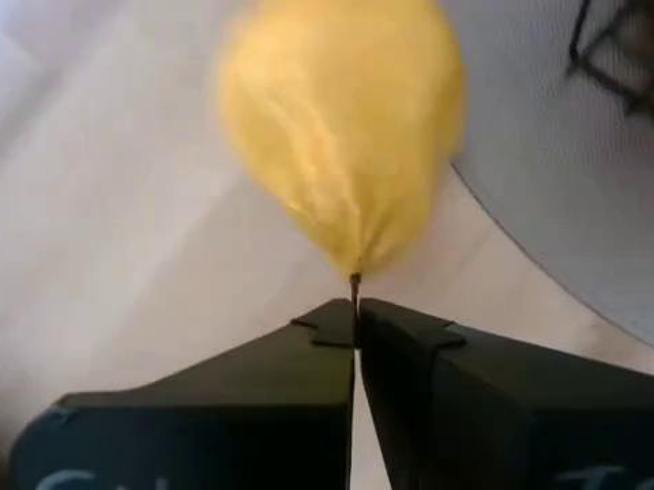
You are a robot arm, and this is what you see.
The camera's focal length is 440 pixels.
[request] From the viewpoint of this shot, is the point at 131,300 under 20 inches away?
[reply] yes
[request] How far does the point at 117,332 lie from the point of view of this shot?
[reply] 7.2 inches
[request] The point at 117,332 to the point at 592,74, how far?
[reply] 8.8 inches
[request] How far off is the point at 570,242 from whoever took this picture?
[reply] 7.1 inches
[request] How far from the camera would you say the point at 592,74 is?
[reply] 7.2 inches
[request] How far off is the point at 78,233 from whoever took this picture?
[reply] 7.3 inches
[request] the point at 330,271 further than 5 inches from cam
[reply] yes
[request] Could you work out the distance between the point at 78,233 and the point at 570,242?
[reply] 8.1 inches
